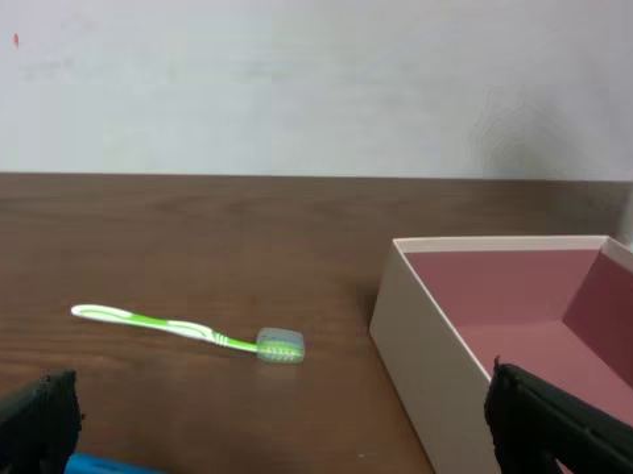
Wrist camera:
Along the approach vector, what's the offset from the TCP to the green-and-white toothbrush? Measure in inches. A rough figure will do. Tell me briefly.
7 inches along the approach axis.
